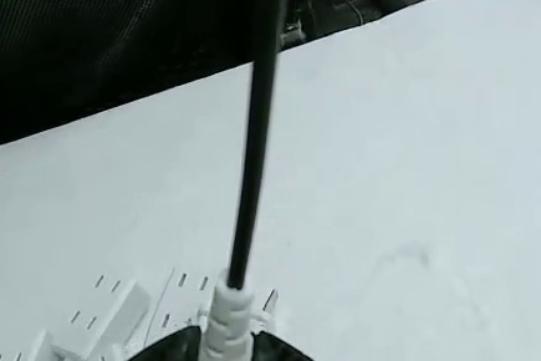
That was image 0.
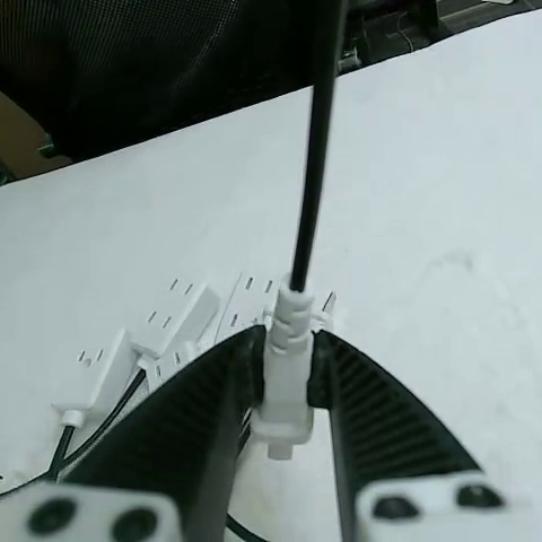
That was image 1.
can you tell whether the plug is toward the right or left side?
left
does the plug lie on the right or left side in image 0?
left
